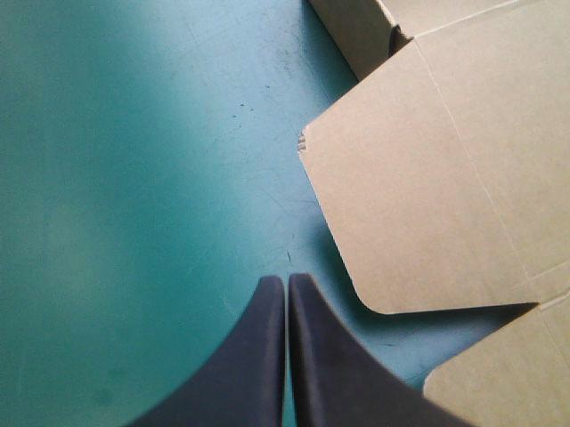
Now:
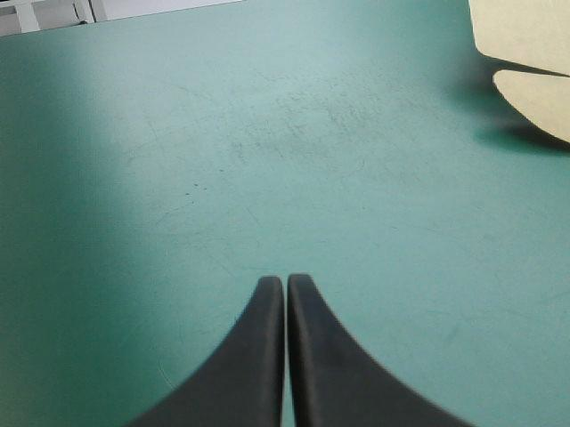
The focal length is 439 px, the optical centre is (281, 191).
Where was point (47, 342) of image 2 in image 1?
[125, 270]
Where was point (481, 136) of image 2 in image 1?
hidden
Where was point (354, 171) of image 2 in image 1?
hidden
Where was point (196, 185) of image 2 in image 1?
[242, 105]
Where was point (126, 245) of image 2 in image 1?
[181, 174]
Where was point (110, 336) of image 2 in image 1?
[178, 266]
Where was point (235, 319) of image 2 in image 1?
[288, 253]
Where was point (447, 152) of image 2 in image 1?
hidden
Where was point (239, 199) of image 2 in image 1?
[287, 122]
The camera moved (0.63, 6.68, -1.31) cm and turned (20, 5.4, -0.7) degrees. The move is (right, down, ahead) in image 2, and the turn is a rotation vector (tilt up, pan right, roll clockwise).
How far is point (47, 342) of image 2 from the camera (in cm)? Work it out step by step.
In image 1: (125, 270)
Lens distortion: small
With the camera's turn undone = (125, 270) rotated by (-20, -5.4, 0.7) degrees = (48, 452)
Disparity in y = 452 − 342 = 110 px
Pixels from centre = 452 − 191 = 261 px
Depth = (focal length × move down − pixels from centre × move ahead) / disparity = (439 × 6.68 − 261 × (-1.31)) / 110 = (2932.52 − (-341.91)) / 110 = 3274.43 / 110 = 29.8 cm
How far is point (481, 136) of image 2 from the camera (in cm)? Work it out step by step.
In image 1: hidden, so can't triangulate
Estimated depth ≈ 46.7 cm
